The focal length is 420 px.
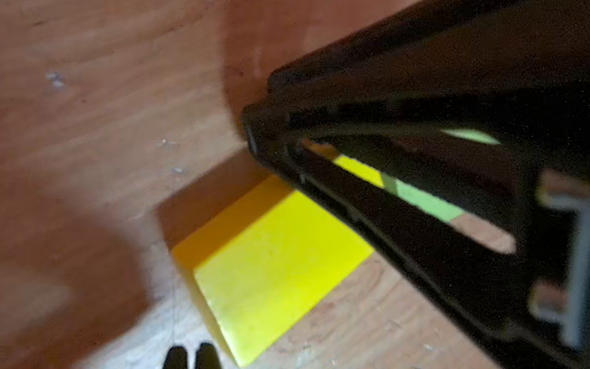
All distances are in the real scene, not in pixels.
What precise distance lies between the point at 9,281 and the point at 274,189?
0.067 meters

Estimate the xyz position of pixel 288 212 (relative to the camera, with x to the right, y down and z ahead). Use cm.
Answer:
(-0.3, 0.6, 11.0)

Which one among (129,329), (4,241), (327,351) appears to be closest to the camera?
(4,241)

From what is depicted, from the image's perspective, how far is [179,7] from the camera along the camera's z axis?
96 mm

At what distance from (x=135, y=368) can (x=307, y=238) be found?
0.173 ft

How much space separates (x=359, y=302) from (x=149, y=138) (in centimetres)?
8.6

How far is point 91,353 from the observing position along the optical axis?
0.095 m

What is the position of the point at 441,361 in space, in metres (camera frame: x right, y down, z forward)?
(0.048, 0.057, 0.175)

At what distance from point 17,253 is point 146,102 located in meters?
0.043

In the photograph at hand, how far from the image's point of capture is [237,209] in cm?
11.0

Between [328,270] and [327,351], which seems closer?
[328,270]

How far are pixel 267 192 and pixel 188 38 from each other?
0.043 m

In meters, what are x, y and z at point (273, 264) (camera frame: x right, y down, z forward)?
(-0.006, 0.018, 0.109)

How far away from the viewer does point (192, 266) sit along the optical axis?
0.322 ft

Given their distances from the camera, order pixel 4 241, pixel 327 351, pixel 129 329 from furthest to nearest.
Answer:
pixel 327 351
pixel 129 329
pixel 4 241

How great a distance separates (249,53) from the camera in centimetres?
10.9

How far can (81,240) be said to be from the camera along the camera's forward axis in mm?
89

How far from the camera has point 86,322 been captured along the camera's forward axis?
93 millimetres

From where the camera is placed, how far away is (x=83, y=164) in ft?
0.286

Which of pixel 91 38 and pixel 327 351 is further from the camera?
pixel 327 351

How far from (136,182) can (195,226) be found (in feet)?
0.064

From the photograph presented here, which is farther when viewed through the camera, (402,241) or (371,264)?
(371,264)

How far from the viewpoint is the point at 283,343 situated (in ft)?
0.427
